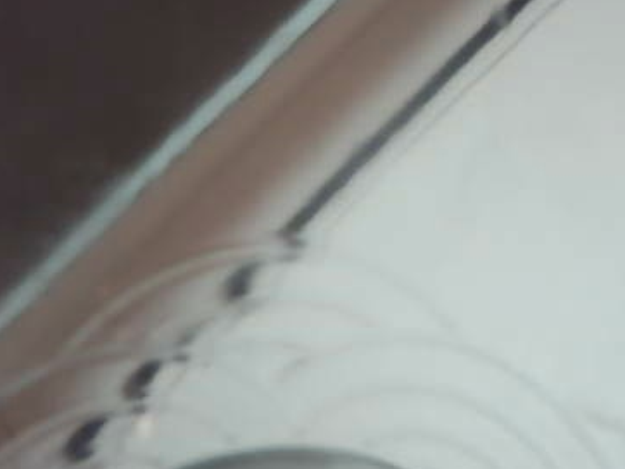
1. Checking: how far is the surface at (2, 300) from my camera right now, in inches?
18.6 inches
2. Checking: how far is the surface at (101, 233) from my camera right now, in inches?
19.1 inches
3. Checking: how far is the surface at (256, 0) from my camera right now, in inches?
18.2 inches
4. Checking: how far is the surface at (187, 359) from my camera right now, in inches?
14.5 inches
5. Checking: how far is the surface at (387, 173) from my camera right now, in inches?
14.4 inches
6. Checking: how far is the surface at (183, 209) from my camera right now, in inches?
17.7 inches
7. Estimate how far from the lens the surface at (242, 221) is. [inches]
16.1 inches
